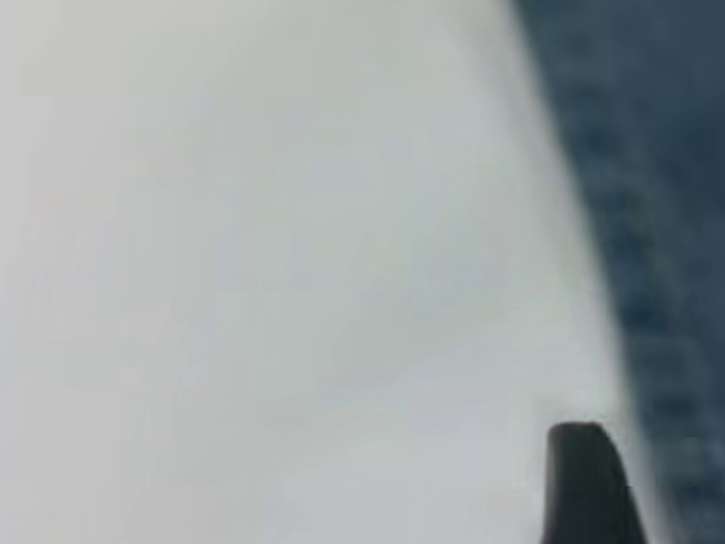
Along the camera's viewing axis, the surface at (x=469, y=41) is twenty-one centimetres out.
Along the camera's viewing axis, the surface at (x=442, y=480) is twenty centimetres out.
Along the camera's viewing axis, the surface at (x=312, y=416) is twenty-two centimetres out.
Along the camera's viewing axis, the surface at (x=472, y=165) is twenty centimetres out.
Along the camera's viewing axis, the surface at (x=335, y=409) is twenty-one centimetres out.
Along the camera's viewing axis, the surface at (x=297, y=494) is twenty-two centimetres out.
